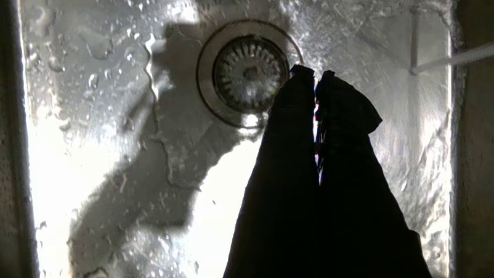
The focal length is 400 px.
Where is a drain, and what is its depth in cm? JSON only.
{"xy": [249, 58], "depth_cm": 43.9}
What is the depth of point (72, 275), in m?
0.443
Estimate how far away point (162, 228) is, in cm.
44.6
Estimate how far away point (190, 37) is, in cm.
42.9
